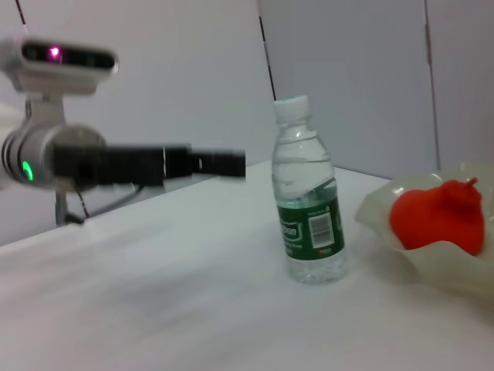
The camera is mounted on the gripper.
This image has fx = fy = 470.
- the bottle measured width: 57 mm
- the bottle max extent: 176 mm
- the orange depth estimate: 431 mm
